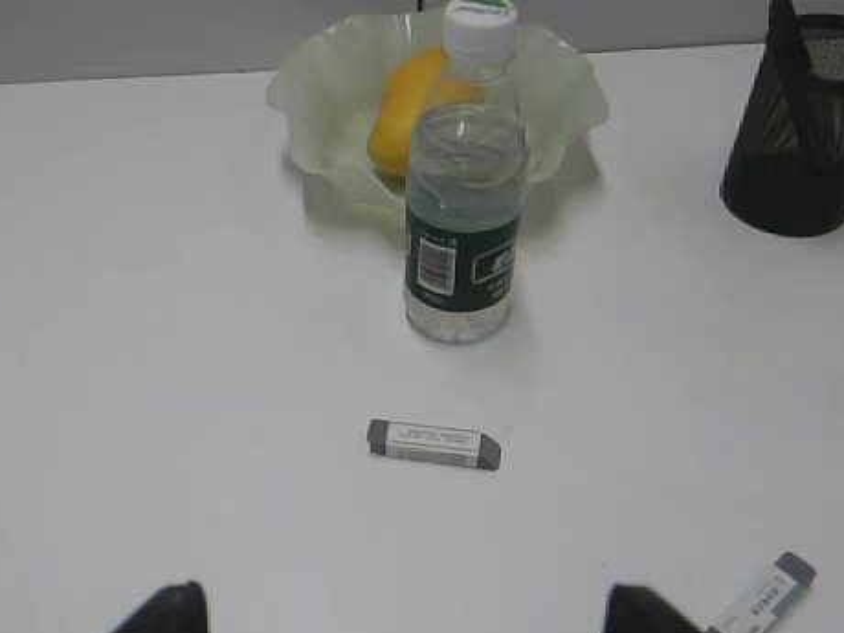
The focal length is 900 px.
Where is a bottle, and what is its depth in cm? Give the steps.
Position in the image: (468, 155)
Edges: (410, 166), (525, 175)
Size in the image = sqrt((525 - 410)**2 + (175 - 166)**2) = 115 px
Real size ~ 5.4 cm
Distance from the camera = focal length * real size / size in the image = 900 * 5.4 / 115 = 42.3 cm
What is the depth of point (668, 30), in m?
0.686
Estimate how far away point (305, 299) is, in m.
0.516
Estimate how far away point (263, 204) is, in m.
0.576
